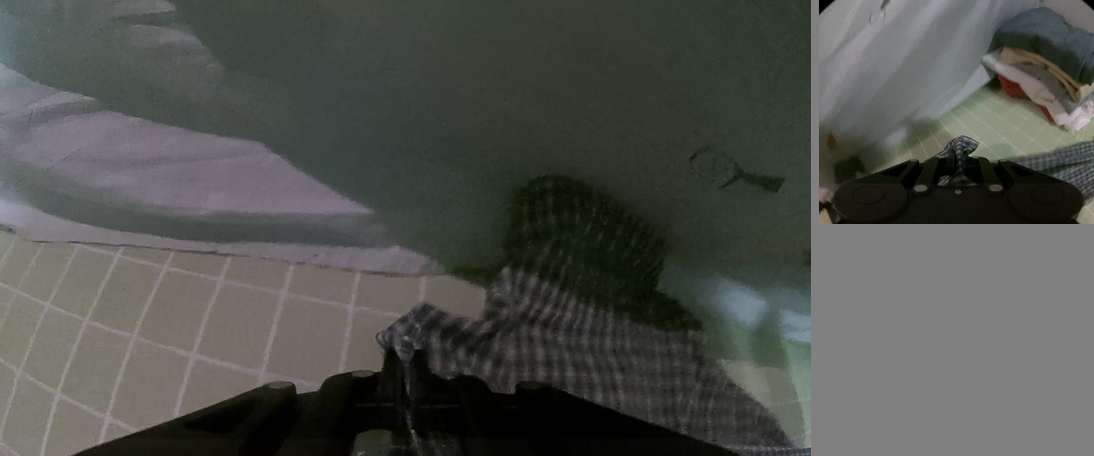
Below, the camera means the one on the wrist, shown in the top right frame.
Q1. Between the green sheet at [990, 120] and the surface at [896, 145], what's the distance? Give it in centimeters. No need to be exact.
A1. 25 cm

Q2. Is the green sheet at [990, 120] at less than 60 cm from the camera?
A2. yes

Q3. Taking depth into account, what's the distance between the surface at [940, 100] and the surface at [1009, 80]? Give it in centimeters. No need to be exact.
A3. 19 cm

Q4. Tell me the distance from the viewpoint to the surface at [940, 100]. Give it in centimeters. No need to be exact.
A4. 34 cm

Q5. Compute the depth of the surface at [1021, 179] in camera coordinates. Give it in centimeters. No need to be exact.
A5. 6 cm

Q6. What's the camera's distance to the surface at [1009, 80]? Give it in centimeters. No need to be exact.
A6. 30 cm

